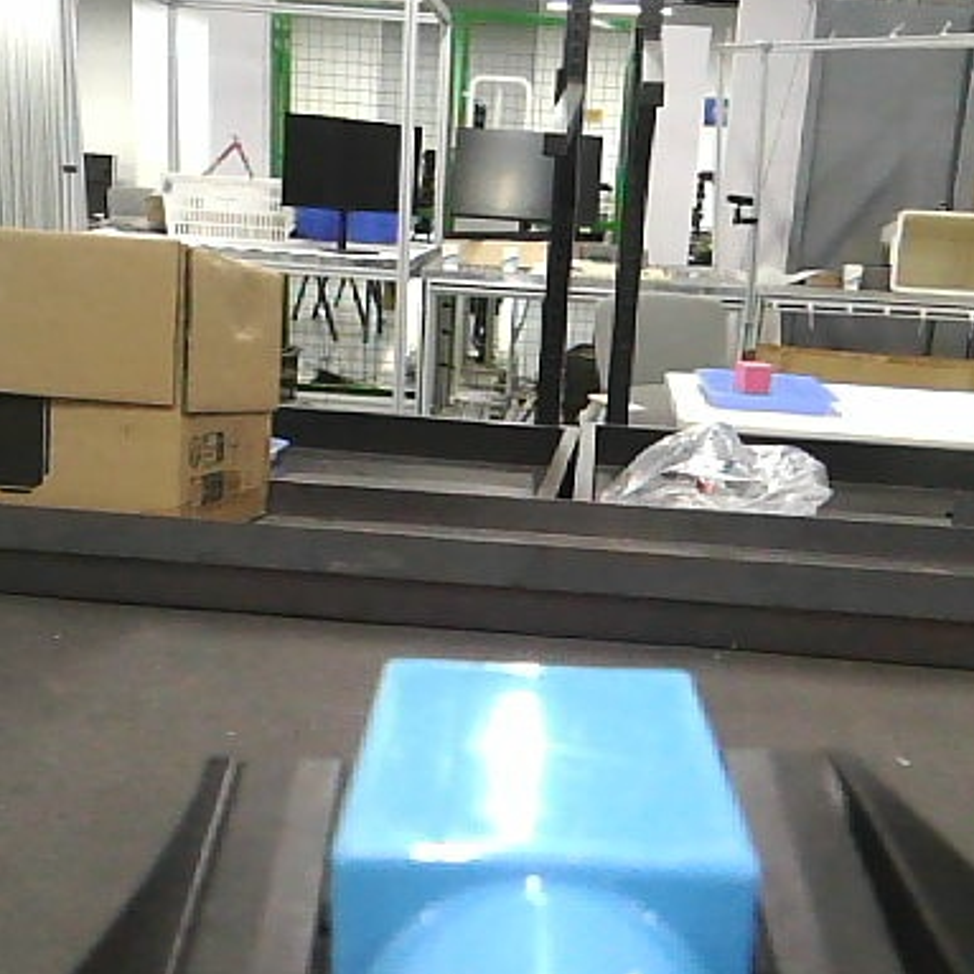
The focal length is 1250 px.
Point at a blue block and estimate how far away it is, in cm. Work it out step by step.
Position in the image: (545, 888)
Edges: (334, 909), (756, 909)
Apparent size = 756 - 334 = 422 px
Actual size ~ 2.9 cm
Distance = focal length * actual size / apparent size = 1250 * 2.9 / 422 = 8.6 cm
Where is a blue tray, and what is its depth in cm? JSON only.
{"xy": [799, 395], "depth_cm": 236.9}
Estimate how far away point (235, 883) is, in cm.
9.3
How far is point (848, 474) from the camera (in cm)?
195.5
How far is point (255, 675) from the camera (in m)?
0.912
